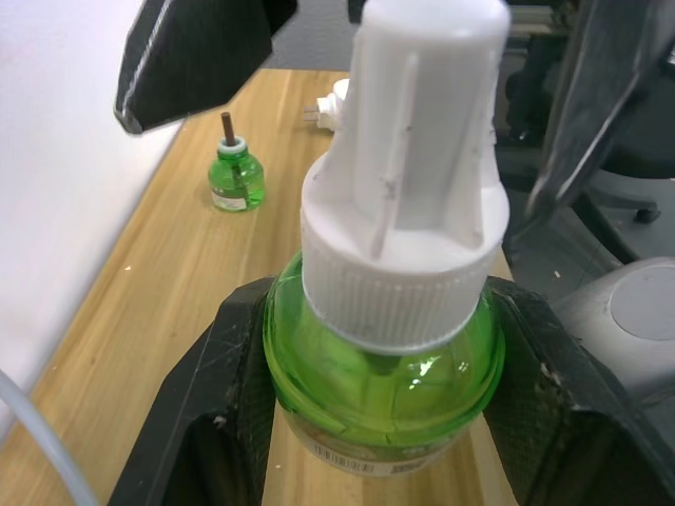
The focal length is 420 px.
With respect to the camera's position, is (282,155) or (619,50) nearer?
(619,50)

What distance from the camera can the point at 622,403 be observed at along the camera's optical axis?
0.186 feet

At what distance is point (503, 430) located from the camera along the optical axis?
0.07 m

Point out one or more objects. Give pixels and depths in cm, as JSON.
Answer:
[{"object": "new bottle", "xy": [381, 368], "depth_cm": 6.2}, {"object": "old liquid bottle", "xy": [234, 176], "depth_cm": 31.6}]

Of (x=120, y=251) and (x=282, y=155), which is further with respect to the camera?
(x=282, y=155)

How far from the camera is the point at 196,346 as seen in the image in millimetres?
67

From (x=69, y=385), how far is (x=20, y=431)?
0.03 m

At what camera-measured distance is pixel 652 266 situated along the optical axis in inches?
11.31

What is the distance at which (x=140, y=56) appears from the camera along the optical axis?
0.07 meters

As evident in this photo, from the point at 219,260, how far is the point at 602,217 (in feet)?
2.99

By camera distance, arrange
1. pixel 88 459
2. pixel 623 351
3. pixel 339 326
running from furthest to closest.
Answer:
pixel 623 351, pixel 88 459, pixel 339 326

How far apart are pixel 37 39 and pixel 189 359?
25.0 cm

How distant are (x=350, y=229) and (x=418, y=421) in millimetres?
33

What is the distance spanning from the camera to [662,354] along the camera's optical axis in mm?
269

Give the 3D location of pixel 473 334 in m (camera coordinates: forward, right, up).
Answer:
(0.068, 0.023, -0.014)

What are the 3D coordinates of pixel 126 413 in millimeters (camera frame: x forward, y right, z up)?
(211, -106, -84)

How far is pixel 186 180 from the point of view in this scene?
1.174 feet

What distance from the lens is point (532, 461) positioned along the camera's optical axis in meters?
0.06
